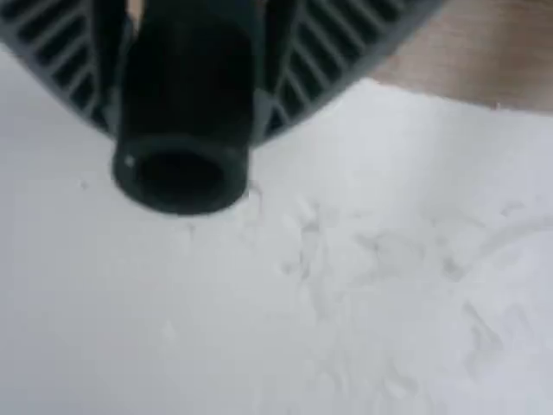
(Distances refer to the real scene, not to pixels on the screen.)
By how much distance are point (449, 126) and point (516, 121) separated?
0.109ft

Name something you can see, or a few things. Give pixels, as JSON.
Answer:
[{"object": "wooden table", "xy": [484, 60]}, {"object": "black sleeve", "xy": [182, 173]}]

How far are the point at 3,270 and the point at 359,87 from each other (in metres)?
0.230

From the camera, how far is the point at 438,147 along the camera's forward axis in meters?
0.204

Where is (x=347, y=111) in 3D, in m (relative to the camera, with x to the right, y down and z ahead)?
(0.031, -0.049, 0.198)

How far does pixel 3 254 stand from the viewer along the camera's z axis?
22.8cm

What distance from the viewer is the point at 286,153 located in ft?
0.677

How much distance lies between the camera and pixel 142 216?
0.719ft

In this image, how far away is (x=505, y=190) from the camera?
211 mm

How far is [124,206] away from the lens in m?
0.218

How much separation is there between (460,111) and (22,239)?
0.250 meters

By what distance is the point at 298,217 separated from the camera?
0.716ft

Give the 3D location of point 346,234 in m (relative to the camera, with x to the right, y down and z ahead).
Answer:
(0.034, 0.015, 0.221)

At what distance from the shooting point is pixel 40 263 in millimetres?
230

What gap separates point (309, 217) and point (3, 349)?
216 mm
